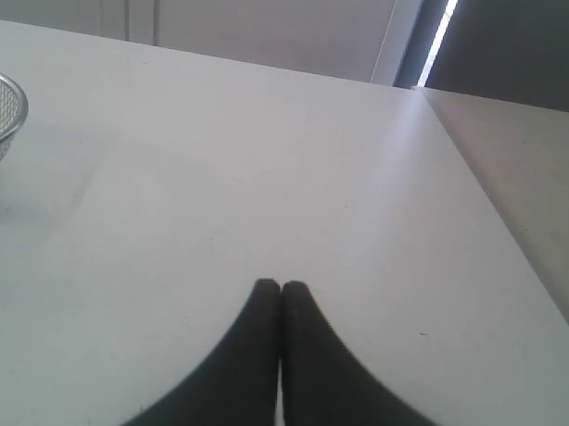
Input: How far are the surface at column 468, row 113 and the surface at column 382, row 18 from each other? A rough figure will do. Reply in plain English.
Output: roughly 431 mm
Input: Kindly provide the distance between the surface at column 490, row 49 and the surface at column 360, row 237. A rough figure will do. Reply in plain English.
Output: That's roughly 726 mm.
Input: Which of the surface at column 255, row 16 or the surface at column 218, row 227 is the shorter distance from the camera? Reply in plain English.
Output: The surface at column 218, row 227 is in front.
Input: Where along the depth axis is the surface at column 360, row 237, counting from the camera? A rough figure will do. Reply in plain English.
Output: Depth: 401 mm.
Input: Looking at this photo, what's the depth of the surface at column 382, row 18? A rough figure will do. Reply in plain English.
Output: Looks like 1006 mm.
